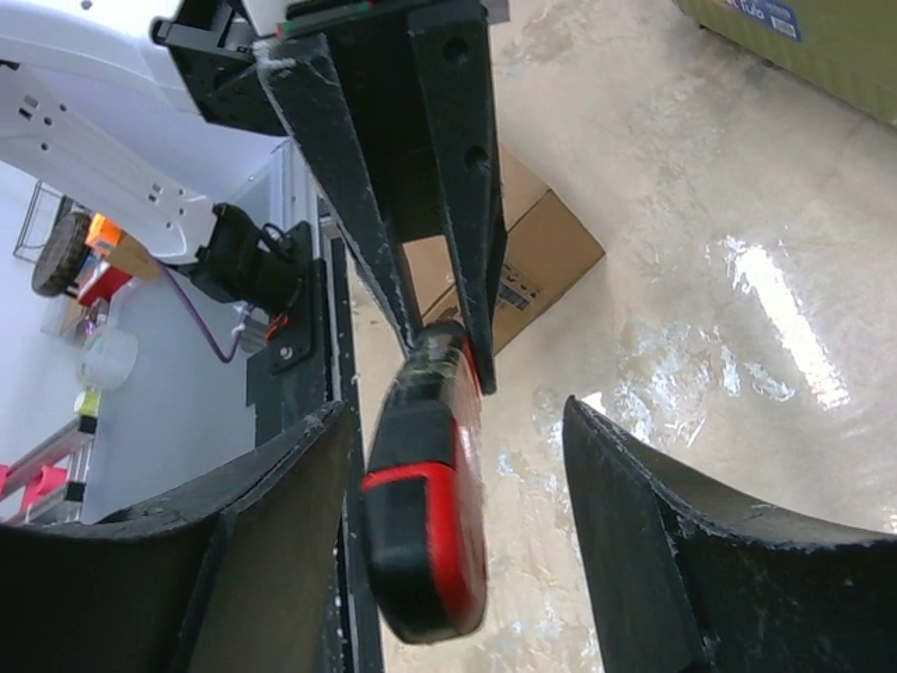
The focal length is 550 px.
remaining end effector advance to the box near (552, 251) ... 225 mm
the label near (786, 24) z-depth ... 316 mm
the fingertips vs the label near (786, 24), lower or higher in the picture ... Lower
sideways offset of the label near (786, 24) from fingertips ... Right 191 mm
